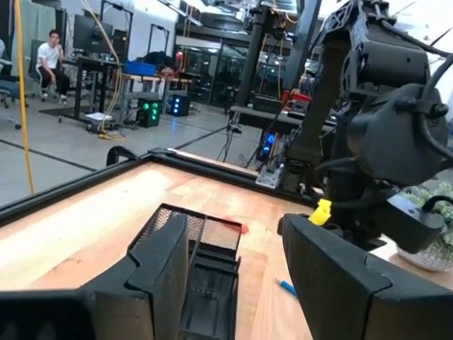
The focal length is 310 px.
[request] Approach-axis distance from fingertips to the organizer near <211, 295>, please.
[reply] It's 193 millimetres.
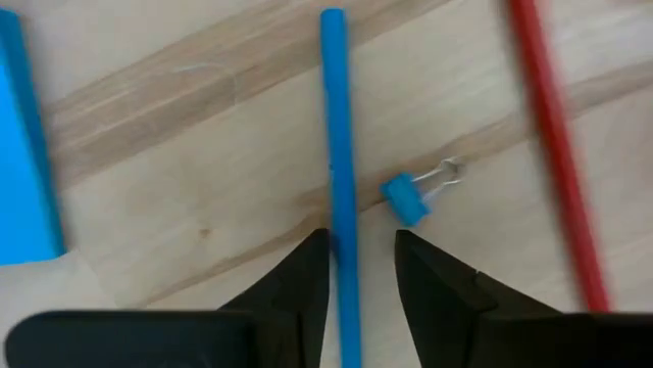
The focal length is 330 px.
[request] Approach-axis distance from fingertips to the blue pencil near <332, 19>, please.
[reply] It's 6 millimetres.
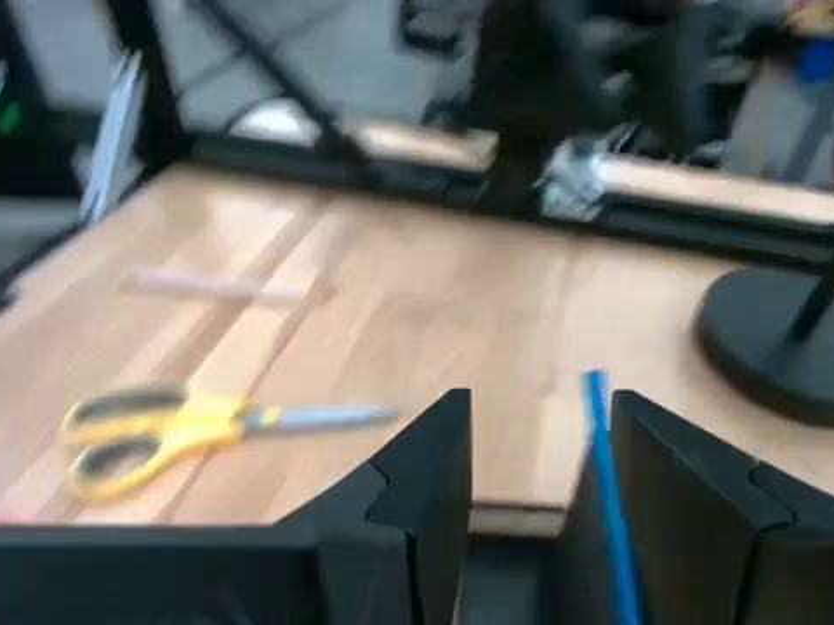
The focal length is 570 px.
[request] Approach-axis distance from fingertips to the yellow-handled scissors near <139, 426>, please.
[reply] It's 192 millimetres.
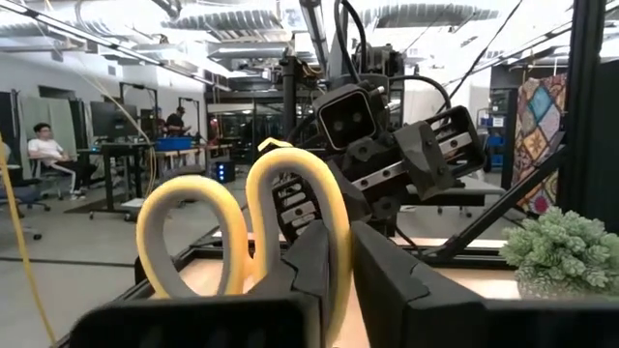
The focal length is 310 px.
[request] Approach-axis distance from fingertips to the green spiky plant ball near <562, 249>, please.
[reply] It's 254 millimetres.
